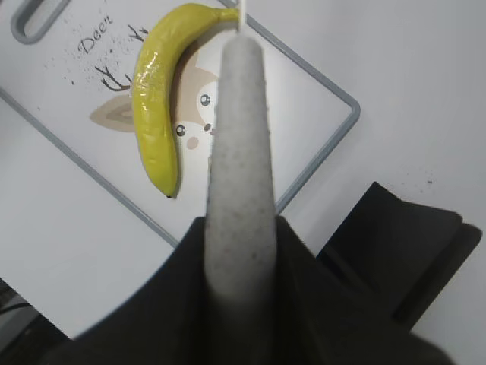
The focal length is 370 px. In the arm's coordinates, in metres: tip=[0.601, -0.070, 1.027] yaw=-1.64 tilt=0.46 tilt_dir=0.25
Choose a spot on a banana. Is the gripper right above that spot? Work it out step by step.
Banana: pixel (186, 23)
Spot straight below the gripper: (240, 246)
Offset right in the image ~ -0.077 m
Offset up in the image ~ 0.159 m
Image right, in the arm's axes = (cos(yaw), sin(yaw)) = (cos(-1.64), sin(-1.64)) = (-0.069, -0.998)
Image up, in the arm's axes = (-sin(yaw), cos(yaw)) = (0.998, -0.069)
Move = offset right * image right + offset up * image up = -0.077 * (-0.069, -0.998) + 0.159 * (0.998, -0.069) = (0.164, 0.066) m
Target = tip + move = (0.601, -0.070) + (0.164, 0.066) = (0.765, -0.004) m
Distance to move = sqrt(0.164**2 + 0.066**2) = 0.177 m
Lined up (within 0.02 m)? 0.177 >= 0.02, so no
